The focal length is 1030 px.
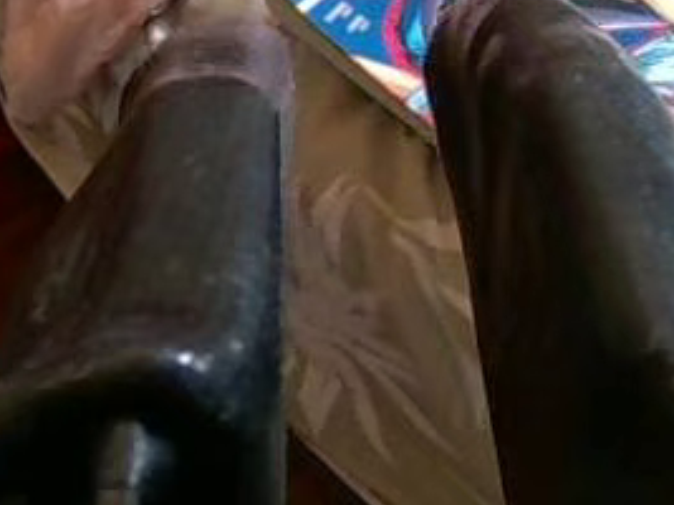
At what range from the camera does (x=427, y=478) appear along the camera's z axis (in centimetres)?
46.6

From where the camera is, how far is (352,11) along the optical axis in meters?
0.409

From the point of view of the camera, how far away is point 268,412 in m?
0.079

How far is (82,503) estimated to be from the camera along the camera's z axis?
7.3 centimetres

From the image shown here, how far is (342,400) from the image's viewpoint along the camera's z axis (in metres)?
0.503

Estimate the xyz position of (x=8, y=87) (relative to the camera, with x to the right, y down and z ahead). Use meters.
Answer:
(-0.170, -0.086, 0.521)

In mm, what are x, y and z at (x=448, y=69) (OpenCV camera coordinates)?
(11, -18, 96)

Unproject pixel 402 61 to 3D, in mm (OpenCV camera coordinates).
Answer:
(25, -74, 390)

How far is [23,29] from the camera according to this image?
20.04 inches

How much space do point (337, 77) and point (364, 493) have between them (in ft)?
0.767

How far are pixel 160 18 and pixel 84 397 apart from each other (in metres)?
0.420

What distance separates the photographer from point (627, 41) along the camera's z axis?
38.3 centimetres

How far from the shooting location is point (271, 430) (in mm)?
80

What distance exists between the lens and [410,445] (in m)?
0.466
